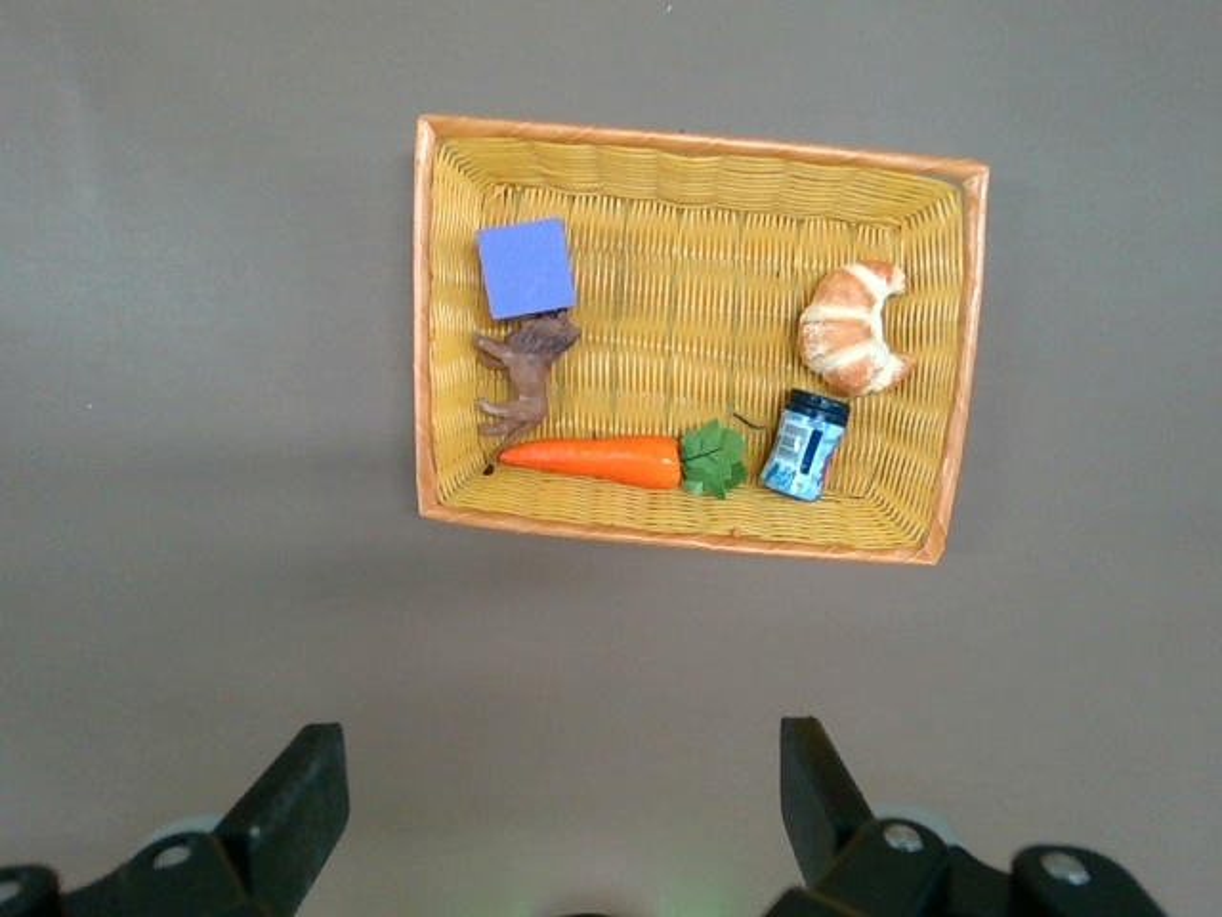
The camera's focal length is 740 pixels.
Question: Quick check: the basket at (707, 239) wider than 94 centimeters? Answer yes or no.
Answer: No.

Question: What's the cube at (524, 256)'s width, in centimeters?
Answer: Maybe 5.9 centimeters.

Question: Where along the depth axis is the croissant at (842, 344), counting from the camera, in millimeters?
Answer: Close to 533 millimeters.

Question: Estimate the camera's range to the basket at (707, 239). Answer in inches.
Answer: Looks like 22.2 inches.

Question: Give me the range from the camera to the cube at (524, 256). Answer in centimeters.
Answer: Approximately 50.8 centimeters.

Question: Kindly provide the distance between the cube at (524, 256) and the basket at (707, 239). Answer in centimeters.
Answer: Somewhere around 14.7 centimeters.

